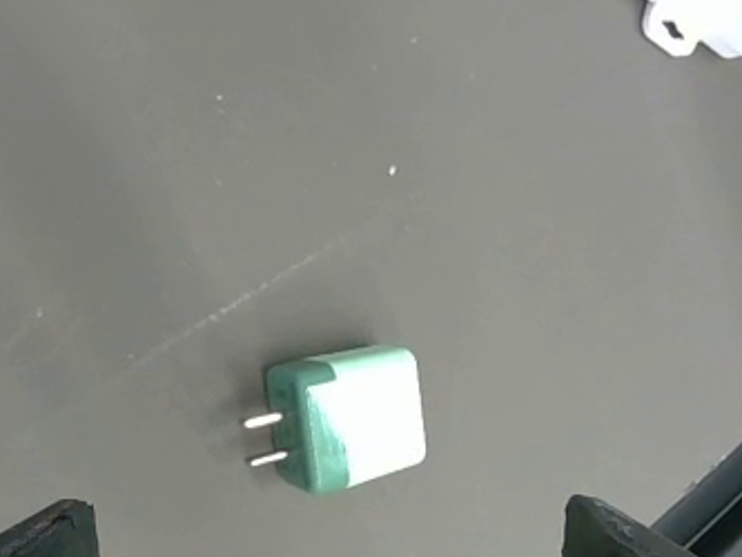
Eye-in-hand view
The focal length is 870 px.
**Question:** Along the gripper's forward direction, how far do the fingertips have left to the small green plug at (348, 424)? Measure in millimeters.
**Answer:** 92

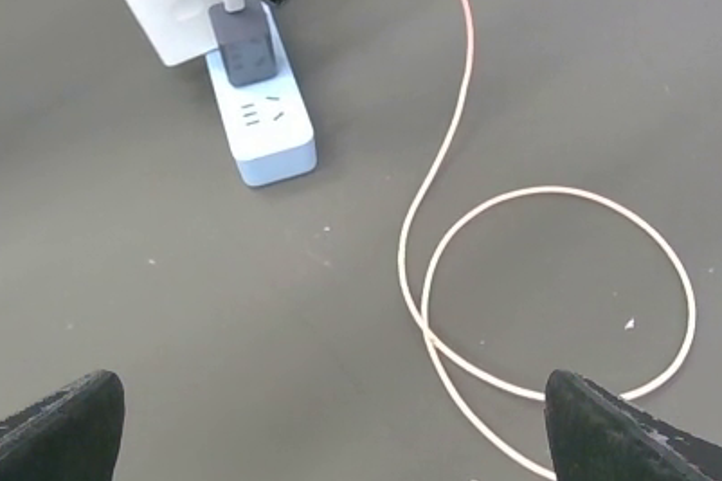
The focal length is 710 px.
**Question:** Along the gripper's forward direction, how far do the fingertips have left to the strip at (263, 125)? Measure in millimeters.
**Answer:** 225

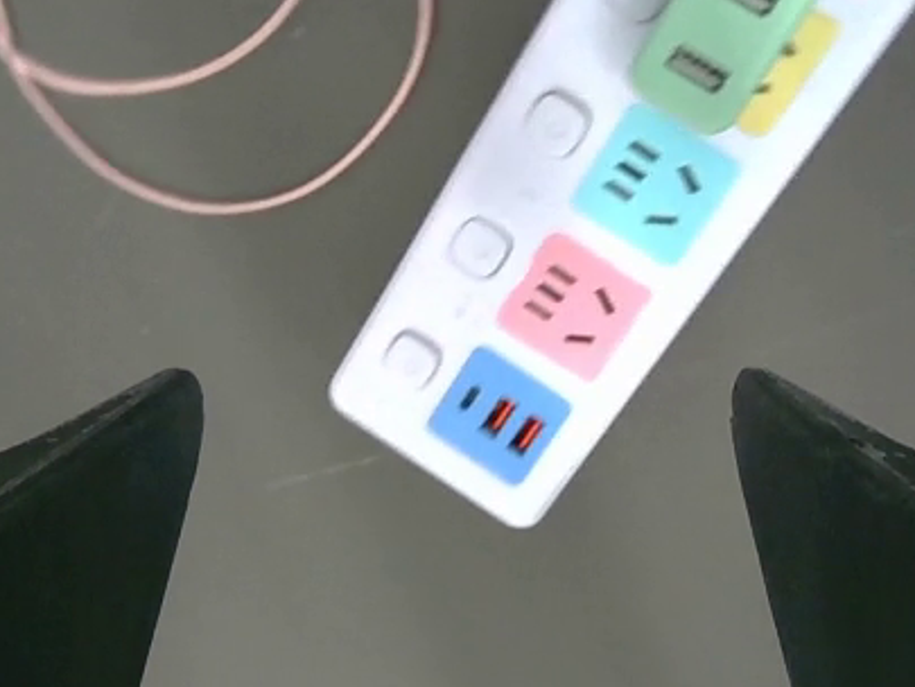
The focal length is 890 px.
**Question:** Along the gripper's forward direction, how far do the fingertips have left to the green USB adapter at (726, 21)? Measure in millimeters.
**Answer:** 76

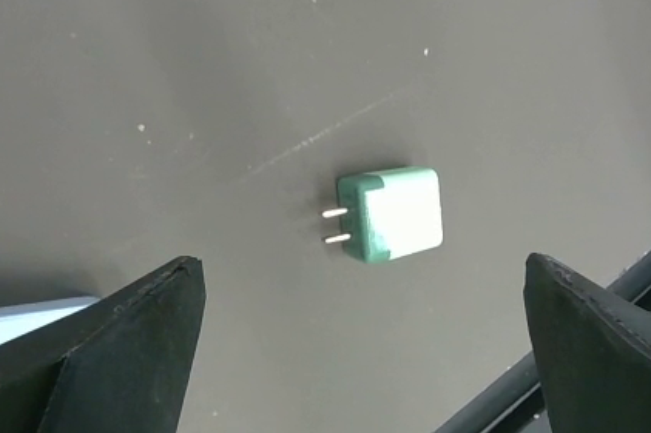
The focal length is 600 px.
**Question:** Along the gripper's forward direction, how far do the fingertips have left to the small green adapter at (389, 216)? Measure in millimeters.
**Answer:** 95

